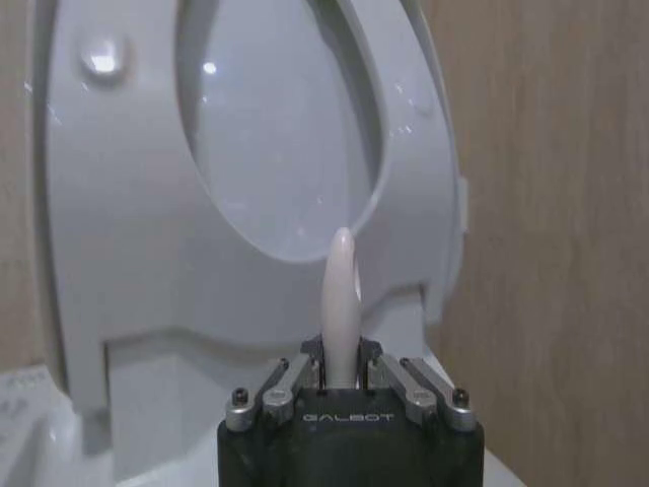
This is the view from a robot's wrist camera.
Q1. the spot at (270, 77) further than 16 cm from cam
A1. yes

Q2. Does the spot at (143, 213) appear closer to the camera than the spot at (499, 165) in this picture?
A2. yes

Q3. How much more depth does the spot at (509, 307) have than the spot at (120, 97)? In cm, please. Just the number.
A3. 40.1

